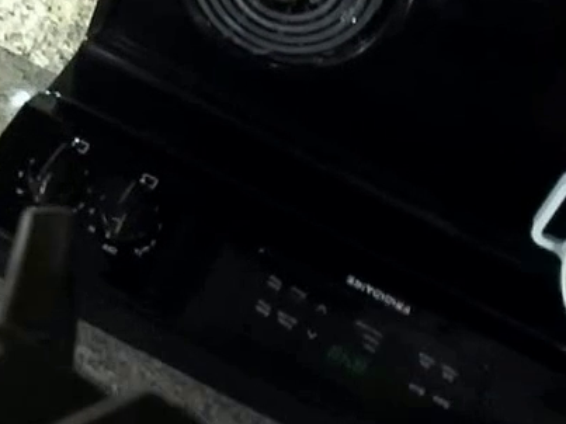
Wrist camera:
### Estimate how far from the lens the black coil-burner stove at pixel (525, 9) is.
Seen from the camera, the black coil-burner stove at pixel (525, 9) lies at a depth of 37.6 inches.

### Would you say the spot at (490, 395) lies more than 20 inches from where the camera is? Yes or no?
yes

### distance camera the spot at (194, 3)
In camera coordinates, the spot at (194, 3) has a depth of 40.1 inches.

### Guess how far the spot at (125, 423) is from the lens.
Seen from the camera, the spot at (125, 423) lies at a depth of 3.7 inches.

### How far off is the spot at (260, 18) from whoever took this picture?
The camera sees the spot at (260, 18) at a depth of 39.8 inches.

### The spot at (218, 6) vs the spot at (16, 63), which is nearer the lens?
In the comparison between the spot at (218, 6) and the spot at (16, 63), the closer to the camera is the spot at (218, 6).

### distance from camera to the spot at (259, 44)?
The spot at (259, 44) has a depth from the camera of 40.5 inches.

